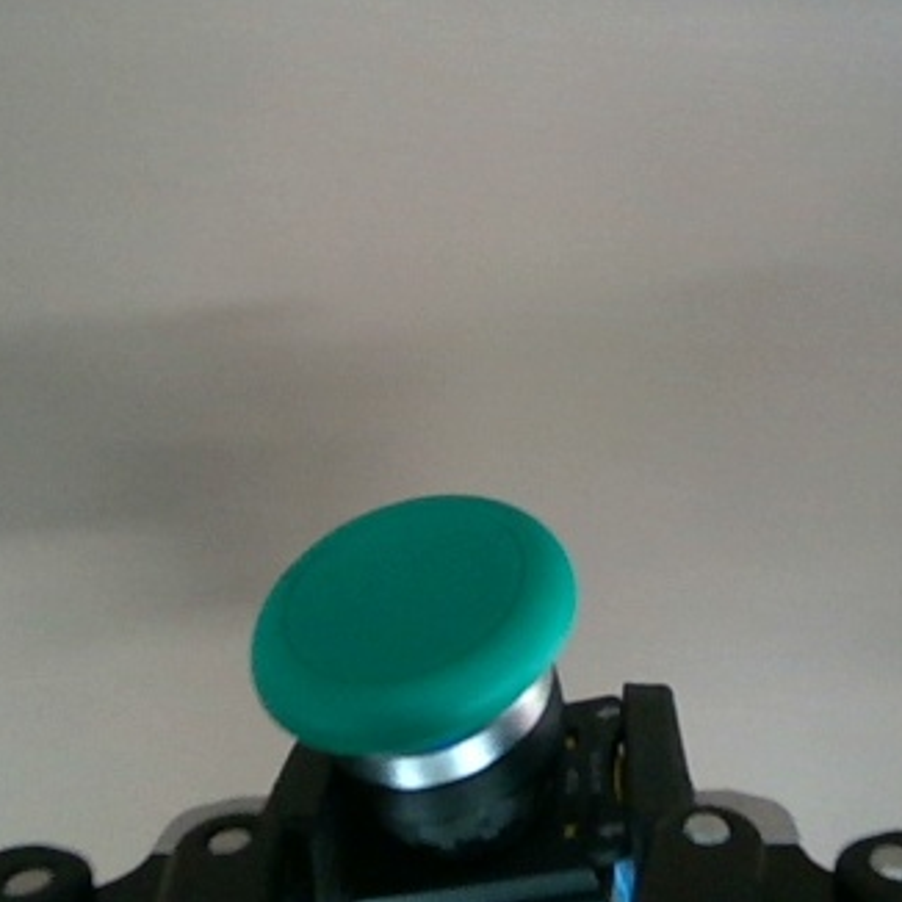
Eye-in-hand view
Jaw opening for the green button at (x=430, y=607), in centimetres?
4
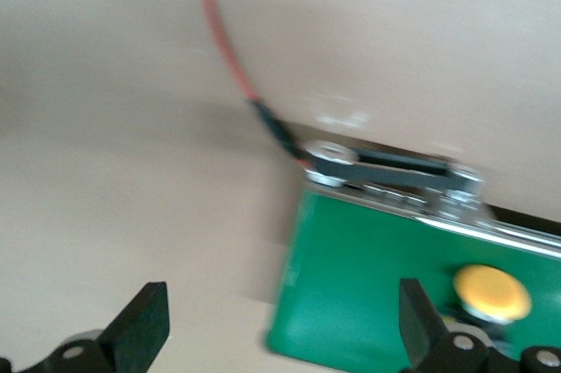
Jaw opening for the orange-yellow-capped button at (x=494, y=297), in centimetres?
3
